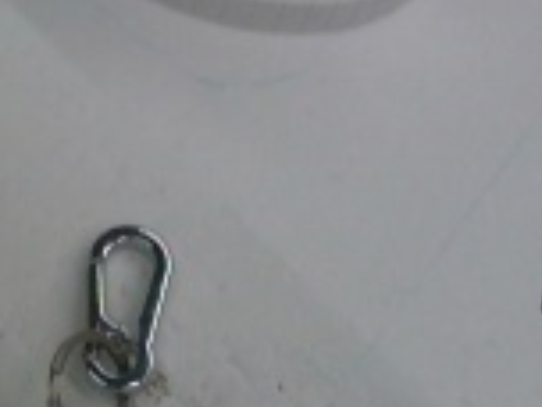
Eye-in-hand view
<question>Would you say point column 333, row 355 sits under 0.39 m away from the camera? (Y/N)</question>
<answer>Y</answer>
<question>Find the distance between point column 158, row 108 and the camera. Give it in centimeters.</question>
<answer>approx. 24.6 cm</answer>
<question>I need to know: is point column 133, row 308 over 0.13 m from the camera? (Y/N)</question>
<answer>Y</answer>
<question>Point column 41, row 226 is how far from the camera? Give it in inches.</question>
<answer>approx. 8.3 in</answer>
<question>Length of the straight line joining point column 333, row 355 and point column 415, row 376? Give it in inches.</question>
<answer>approx. 0.9 in</answer>
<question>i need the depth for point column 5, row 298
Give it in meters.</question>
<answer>approx. 0.198 m</answer>
